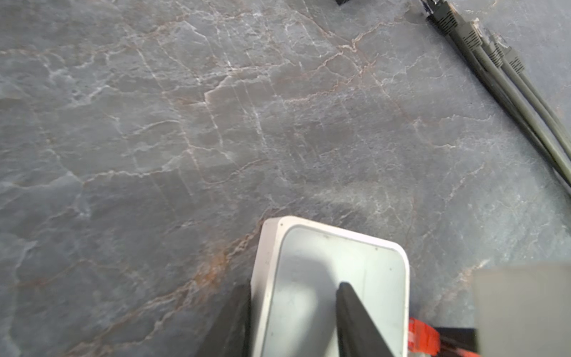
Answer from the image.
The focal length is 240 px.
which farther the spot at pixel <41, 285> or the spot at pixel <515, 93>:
The spot at pixel <515, 93>.
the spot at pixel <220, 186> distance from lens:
4.4 in.
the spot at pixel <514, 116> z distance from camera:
8.4 in.
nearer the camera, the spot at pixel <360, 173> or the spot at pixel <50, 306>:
The spot at pixel <50, 306>.
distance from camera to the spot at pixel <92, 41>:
4.0 in.
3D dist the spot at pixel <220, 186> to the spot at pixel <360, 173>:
3.2 in.
